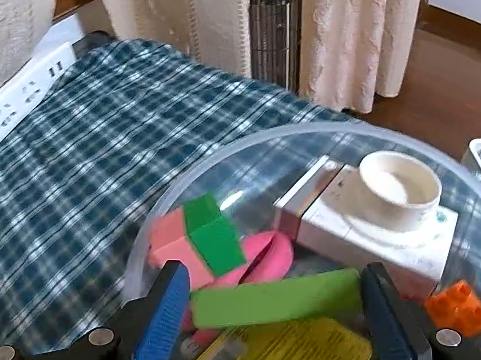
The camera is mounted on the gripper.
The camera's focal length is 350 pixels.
- In this image, would the blue plaid cloth seen at (21, 243) be right or left of the larger green dotted block seen at (212, 235)?
- Left
- Is a finger opening of 0.8 centimeters wide enough for the larger green dotted block seen at (212, 235)? Reply YES or NO.
- NO
